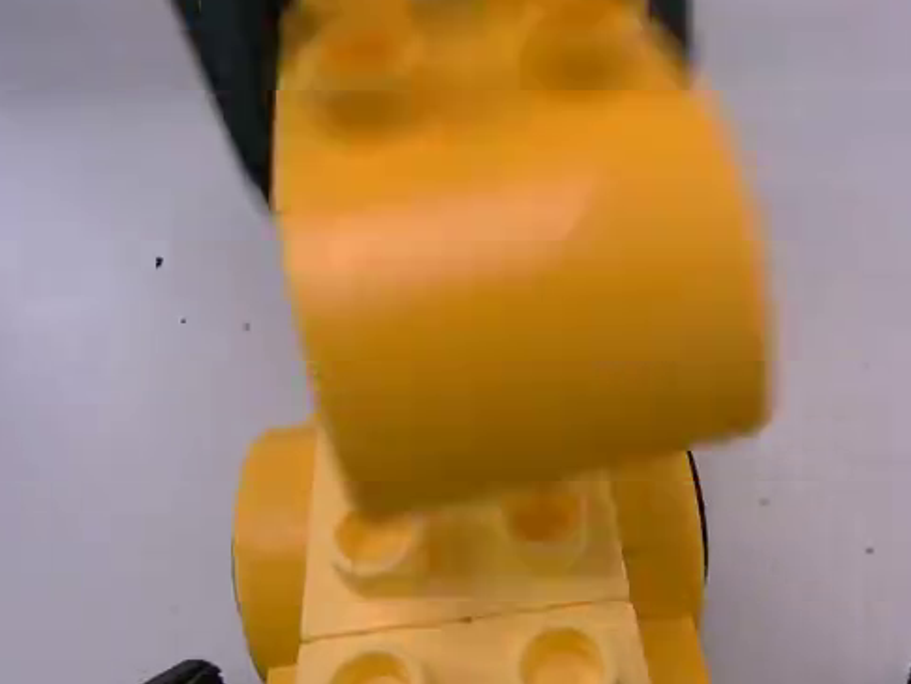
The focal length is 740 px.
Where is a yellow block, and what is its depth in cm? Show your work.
Position in the image: (517, 218)
Edge pixels: (288, 270), (736, 173)
Size in the image = √((736 - 288)² + (270 - 173)²) = 458 px
Real size ≈ 3.2 cm
Distance = focal length · real size / size in the image = 740 · 3.2 / 458 = 5.2 cm
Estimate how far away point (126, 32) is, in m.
0.257
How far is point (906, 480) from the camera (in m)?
0.128
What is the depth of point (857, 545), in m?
0.120
